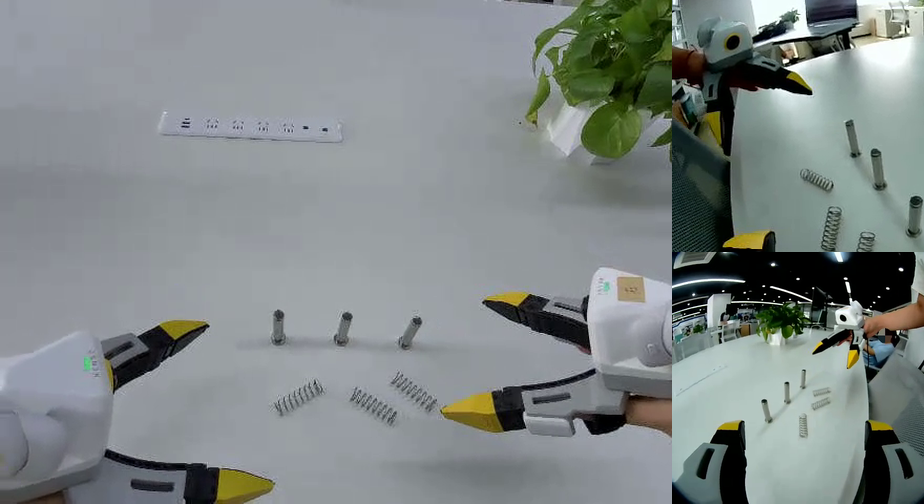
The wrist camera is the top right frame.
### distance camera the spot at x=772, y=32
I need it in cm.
around 258.1 cm

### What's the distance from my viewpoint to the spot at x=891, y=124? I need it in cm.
around 33.8 cm

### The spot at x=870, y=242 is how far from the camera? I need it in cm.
around 18.3 cm

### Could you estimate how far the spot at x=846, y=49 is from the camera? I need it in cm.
around 101.6 cm

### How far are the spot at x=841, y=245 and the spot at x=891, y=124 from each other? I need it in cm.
around 22.9 cm

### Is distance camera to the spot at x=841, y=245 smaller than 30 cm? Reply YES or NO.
YES

